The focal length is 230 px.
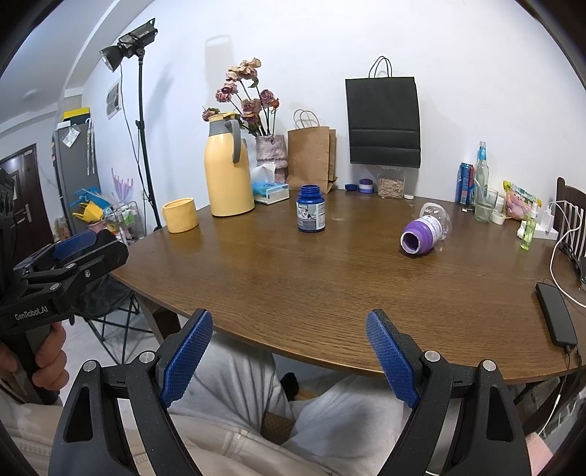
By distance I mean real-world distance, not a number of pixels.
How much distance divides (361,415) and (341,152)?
872 millimetres

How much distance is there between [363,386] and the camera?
0.967 ft

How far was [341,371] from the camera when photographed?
0.656 ft

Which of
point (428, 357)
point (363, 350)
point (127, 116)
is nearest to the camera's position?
point (428, 357)

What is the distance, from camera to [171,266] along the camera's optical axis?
1.309ft

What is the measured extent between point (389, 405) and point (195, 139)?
1390mm

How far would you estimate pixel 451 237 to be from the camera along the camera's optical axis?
0.434 m

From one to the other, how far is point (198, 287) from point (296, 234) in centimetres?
24.6

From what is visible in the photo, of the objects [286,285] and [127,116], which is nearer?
[286,285]

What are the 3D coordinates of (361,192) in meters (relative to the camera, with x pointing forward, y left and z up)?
(0.828, -0.281, 0.220)

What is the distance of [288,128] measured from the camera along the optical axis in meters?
0.876

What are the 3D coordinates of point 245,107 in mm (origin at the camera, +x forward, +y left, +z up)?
(697, 162, 523)

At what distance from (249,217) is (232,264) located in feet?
0.850

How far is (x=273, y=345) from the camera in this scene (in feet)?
0.753

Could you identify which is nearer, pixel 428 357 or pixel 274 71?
pixel 428 357

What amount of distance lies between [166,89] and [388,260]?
1.569 m

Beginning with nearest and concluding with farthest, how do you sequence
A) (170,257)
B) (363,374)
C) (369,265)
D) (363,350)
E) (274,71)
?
(363,374) < (363,350) < (369,265) < (170,257) < (274,71)

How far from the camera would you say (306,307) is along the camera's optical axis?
0.284m

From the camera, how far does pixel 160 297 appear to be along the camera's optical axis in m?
0.311

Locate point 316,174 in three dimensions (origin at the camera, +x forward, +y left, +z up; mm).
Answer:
(829, -105, 286)

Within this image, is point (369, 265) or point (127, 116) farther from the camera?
point (127, 116)

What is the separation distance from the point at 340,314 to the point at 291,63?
0.985m

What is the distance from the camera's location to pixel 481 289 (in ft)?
0.848
